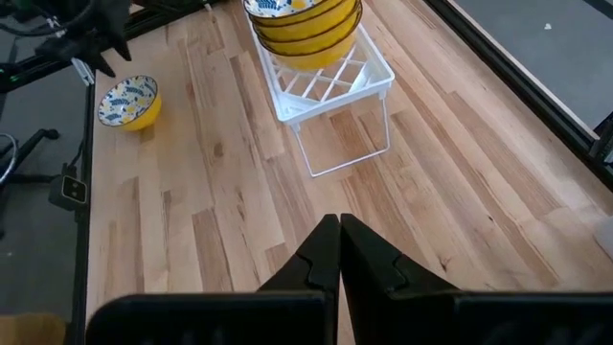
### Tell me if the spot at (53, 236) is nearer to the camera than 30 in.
No

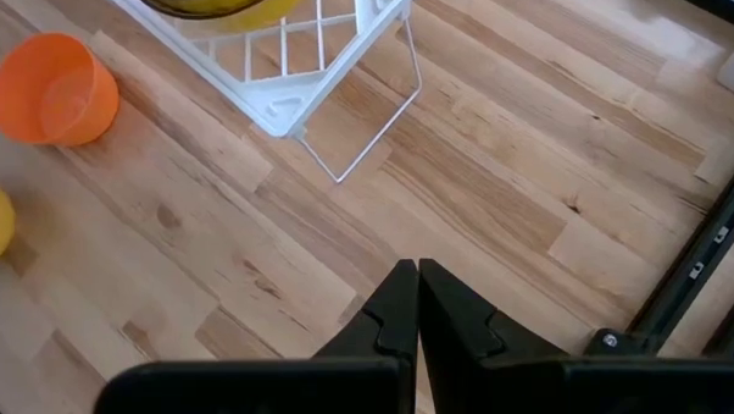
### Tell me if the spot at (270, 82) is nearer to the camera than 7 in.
No

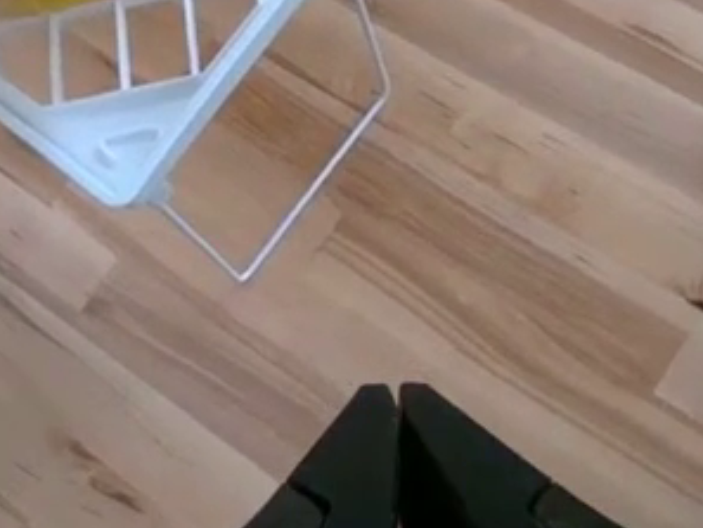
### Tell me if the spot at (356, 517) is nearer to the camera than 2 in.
No

